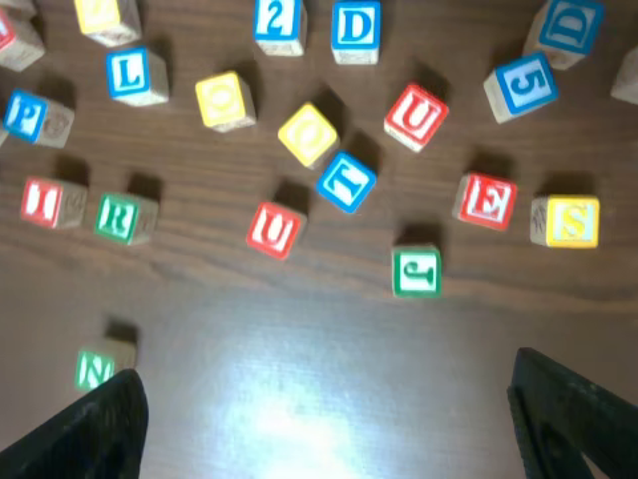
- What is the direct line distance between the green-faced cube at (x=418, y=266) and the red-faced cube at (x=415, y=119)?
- Approximately 9.4 centimeters
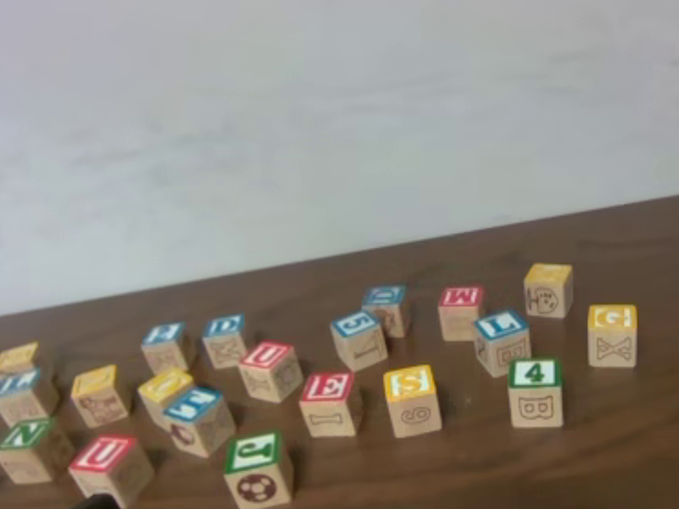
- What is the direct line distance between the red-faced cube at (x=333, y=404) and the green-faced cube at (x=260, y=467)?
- Approximately 6.1 centimeters
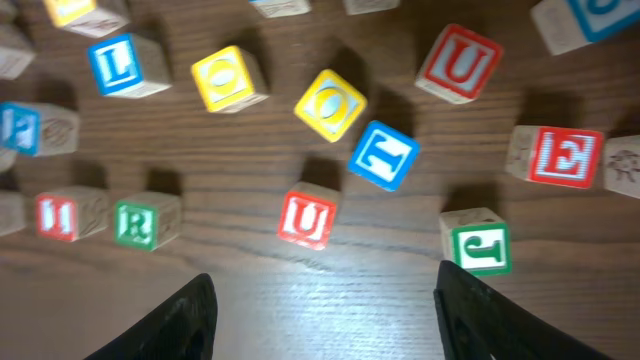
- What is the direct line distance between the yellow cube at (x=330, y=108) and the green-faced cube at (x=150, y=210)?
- Approximately 13.3 centimeters
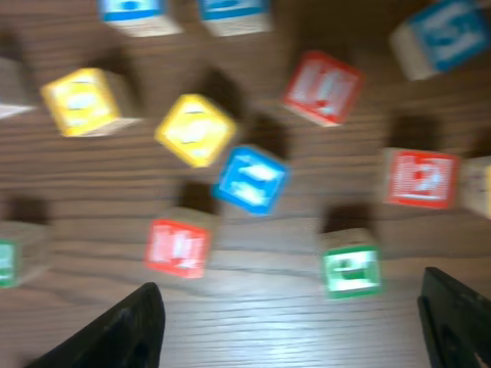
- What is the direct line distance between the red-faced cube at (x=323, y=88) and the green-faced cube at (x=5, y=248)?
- Approximately 20.5 centimeters
